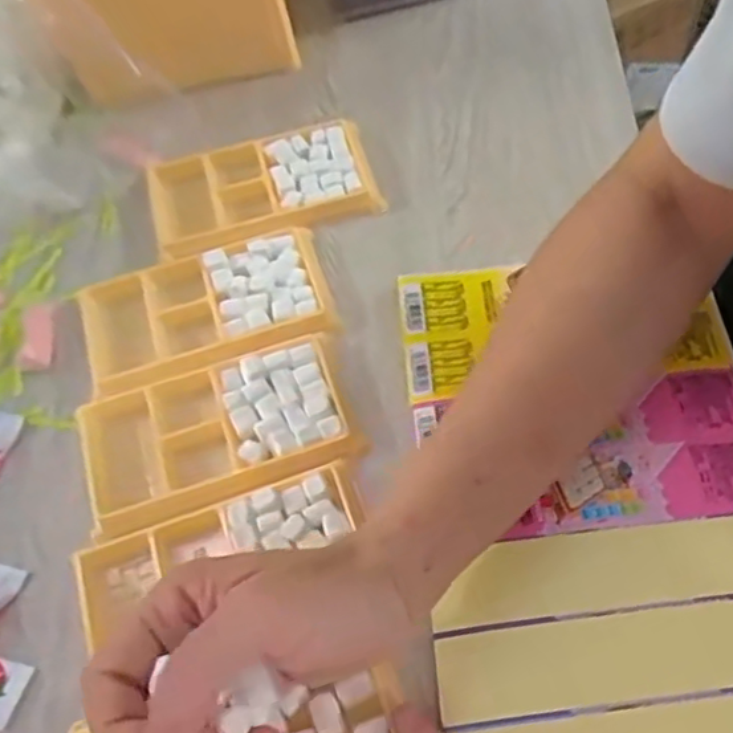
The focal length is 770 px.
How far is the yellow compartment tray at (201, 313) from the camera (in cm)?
42.9
